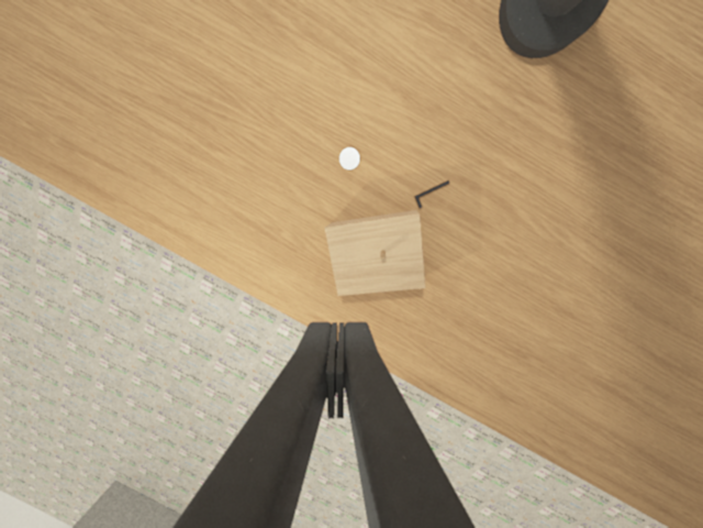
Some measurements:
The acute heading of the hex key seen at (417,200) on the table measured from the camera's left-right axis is 26 deg.
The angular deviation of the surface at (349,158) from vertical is 90 deg.
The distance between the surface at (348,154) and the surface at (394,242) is 5.0 inches.
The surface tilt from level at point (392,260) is 0 deg.
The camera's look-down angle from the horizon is 70 deg.
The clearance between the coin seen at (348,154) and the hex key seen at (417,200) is 3.2 inches.
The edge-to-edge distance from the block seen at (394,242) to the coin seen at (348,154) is 2.5 inches.
